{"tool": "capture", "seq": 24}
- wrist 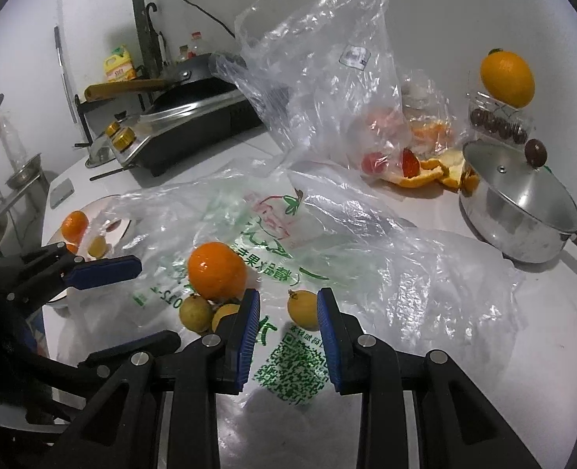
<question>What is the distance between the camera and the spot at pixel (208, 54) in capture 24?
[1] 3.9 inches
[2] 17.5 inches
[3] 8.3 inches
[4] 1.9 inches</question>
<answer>2</answer>
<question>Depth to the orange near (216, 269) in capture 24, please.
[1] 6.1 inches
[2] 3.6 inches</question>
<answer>1</answer>
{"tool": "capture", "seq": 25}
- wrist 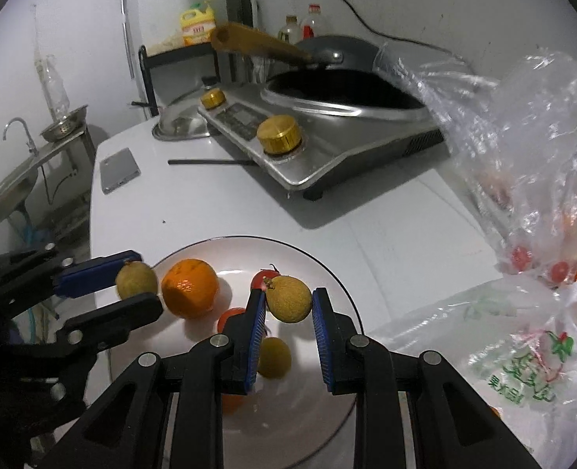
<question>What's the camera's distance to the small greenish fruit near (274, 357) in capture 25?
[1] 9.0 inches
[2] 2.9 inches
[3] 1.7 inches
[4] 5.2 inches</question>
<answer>4</answer>
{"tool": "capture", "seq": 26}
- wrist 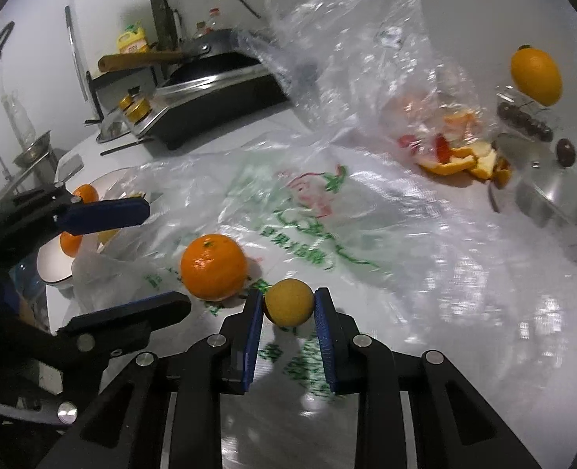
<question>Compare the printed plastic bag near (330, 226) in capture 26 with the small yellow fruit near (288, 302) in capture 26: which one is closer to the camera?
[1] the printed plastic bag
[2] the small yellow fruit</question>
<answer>2</answer>
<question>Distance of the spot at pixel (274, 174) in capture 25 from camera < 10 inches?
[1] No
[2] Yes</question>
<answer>2</answer>
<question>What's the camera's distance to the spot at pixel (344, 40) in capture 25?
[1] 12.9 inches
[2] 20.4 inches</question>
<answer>1</answer>
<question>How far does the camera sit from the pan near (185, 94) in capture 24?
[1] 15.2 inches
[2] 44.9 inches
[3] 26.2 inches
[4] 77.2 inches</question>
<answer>1</answer>
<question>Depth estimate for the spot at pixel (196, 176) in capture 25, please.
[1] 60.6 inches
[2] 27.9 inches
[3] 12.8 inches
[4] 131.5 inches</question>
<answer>3</answer>
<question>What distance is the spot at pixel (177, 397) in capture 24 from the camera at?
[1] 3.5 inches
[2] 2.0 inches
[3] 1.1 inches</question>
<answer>2</answer>
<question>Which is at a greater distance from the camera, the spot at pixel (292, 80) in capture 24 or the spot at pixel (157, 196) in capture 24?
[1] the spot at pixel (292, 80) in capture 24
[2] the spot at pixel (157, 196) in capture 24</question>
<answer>1</answer>
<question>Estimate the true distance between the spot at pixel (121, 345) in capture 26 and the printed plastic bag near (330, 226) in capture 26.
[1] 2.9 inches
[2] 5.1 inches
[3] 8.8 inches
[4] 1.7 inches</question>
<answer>2</answer>
